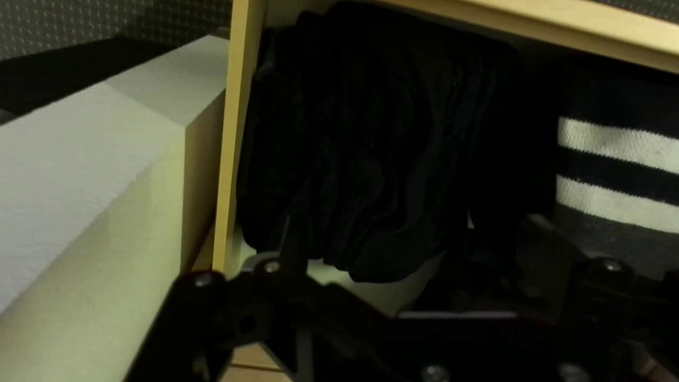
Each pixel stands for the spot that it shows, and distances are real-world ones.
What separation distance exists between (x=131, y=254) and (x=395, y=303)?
393 mm

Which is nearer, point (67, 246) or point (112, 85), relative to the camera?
point (67, 246)

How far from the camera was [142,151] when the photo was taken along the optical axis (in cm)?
33.2

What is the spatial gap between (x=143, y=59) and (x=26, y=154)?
59.9cm

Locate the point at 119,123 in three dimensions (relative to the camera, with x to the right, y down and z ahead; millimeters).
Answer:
(-211, -65, 371)

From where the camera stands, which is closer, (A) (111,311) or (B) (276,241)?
(A) (111,311)

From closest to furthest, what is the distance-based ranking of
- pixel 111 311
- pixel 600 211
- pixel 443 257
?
1. pixel 111 311
2. pixel 600 211
3. pixel 443 257

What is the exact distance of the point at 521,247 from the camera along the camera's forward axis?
0.523 feet

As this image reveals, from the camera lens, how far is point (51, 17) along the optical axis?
3.023 ft

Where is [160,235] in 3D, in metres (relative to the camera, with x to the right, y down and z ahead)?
(-0.172, 0.041, 0.372)

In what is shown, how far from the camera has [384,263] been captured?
0.447 m

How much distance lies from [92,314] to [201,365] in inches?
9.12

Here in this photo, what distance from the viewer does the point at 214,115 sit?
0.493 metres

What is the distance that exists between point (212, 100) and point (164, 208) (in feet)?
0.567

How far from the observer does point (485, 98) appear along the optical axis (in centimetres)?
37.8

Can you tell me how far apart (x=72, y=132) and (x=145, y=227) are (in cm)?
10.5

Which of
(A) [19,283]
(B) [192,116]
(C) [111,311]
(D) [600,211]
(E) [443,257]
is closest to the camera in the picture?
(A) [19,283]

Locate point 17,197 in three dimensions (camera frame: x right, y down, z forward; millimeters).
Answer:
(-204, 3, 245)

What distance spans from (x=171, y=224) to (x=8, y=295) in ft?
0.715

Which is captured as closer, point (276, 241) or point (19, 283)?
point (19, 283)

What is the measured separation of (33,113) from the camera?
0.354m

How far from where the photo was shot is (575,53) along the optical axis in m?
0.350

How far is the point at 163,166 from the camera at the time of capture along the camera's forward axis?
345mm
